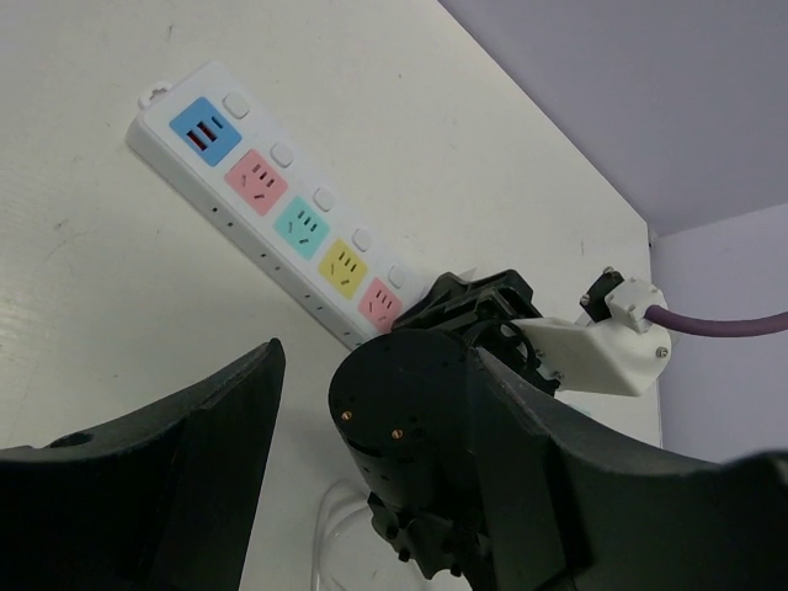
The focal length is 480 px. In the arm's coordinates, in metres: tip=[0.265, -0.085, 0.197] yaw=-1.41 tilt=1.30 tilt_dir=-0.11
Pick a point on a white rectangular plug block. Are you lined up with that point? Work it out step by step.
White rectangular plug block: pixel (206, 136)
Going straight down, the gripper lands at: (163, 398)
Error right in the image ~ -0.011 m (as if seen from straight overhead; perspective puts the point's pixel right of the landing spot)
Error up in the image ~ 0.155 m
Image right, in the arm's axes = (cos(yaw), sin(yaw)) = (cos(-1.41), sin(-1.41)) = (0.160, -0.987)
Image up, in the arm's axes = (-sin(yaw), cos(yaw)) = (0.987, 0.160)
Move = error right * image right + error up * image up = -0.011 * (0.160, -0.987) + 0.155 * (0.987, 0.160) = (0.151, 0.036) m
New position = tip + move = (0.265, -0.085) + (0.151, 0.036) = (0.416, -0.049) m
Distance to move = sqrt(0.151**2 + 0.036**2) = 0.155 m
Lined up (within 0.02 m)? 0.155 >= 0.02, so no
